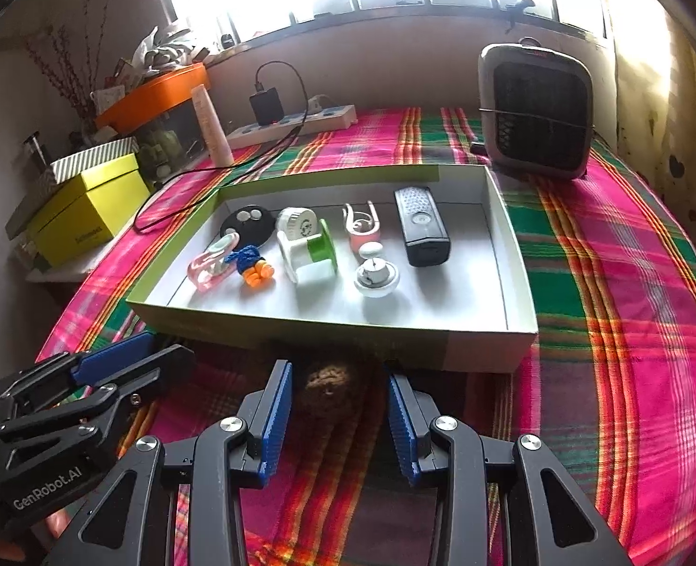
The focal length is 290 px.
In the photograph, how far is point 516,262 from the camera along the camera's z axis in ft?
0.416

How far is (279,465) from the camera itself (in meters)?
0.111

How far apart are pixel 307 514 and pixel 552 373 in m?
0.132

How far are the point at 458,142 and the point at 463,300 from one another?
0.845ft

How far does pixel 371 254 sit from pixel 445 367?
66 millimetres

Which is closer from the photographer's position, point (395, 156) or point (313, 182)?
point (313, 182)

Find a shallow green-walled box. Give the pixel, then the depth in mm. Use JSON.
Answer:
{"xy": [479, 352], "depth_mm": 110}

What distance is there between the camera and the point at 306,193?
24.0 centimetres

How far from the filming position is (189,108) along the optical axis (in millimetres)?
484

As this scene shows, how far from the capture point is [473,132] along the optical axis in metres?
0.337

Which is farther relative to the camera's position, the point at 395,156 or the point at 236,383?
the point at 395,156

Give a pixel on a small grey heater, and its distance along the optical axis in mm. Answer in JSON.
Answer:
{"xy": [538, 114], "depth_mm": 189}

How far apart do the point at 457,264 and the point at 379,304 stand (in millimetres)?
56

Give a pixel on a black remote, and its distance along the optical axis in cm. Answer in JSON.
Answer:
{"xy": [420, 225], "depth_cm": 17.0}

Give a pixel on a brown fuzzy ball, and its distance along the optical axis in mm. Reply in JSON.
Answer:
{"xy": [330, 388], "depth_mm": 110}

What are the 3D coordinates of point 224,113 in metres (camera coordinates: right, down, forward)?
(-0.295, -0.419, 0.575)

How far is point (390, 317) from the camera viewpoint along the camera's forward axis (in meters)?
0.156

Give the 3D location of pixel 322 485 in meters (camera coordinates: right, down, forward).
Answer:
(-0.010, 0.086, 0.102)

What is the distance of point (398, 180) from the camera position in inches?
8.39

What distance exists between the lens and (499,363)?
0.113 metres

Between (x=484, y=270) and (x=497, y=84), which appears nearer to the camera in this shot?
(x=484, y=270)
